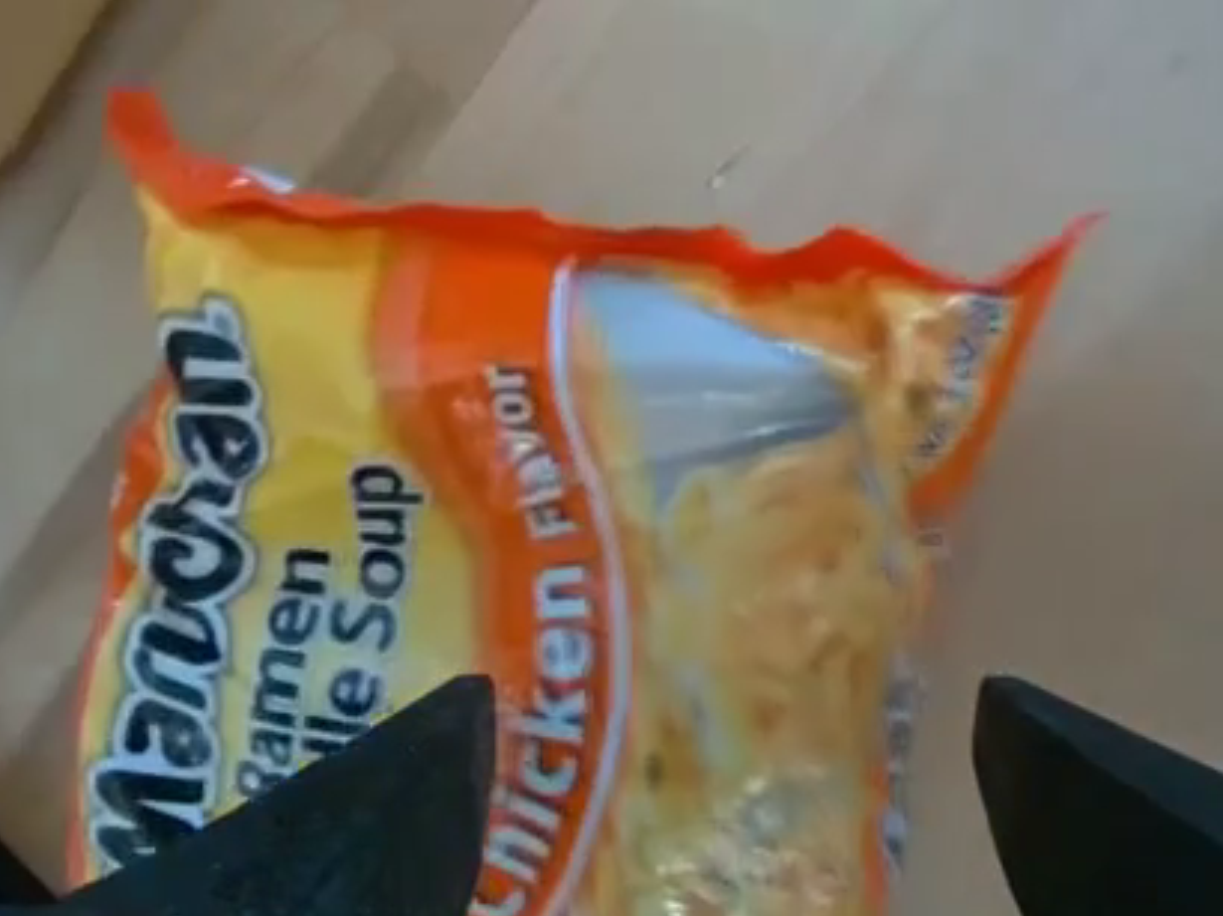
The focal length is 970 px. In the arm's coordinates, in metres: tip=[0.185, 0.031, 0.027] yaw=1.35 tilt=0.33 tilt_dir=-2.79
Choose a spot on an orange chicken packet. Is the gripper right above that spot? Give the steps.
Orange chicken packet: pixel (544, 595)
Going straight down, the gripper lands at: (730, 709)
Offset right in the image ≈ -0.021 m
Offset up in the image ≈ 0.014 m
Image right, in the arm's axes = (cos(yaw), sin(yaw)) = (cos(1.35), sin(1.35)) = (0.219, 0.976)
Image up, in the arm's axes = (-sin(yaw), cos(yaw)) = (-0.976, 0.219)
Move = offset right * image right + offset up * image up = -0.021 * (0.219, 0.976) + 0.014 * (-0.976, 0.219) = (-0.018, -0.017) m
Goal = tip + move = (0.185, 0.031) + (-0.018, -0.017) = (0.167, 0.014) m
Distance to move = sqrt((-0.018)^2 + (-0.017)^2) = 0.025 m
Lined up (within 0.02 m)? 0.025 >= 0.02, so no
